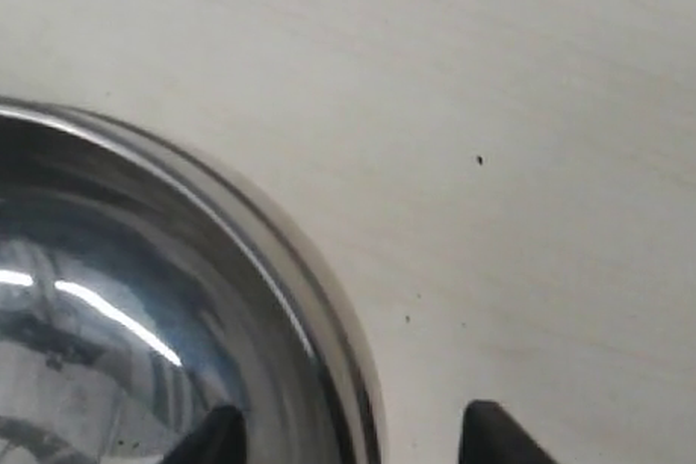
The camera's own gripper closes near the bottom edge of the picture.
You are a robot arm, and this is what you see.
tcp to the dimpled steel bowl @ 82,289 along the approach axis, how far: 5.9 cm.
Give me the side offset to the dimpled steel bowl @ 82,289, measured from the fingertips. 6.2 cm left.
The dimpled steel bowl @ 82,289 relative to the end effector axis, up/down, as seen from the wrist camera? 0.5 cm up.
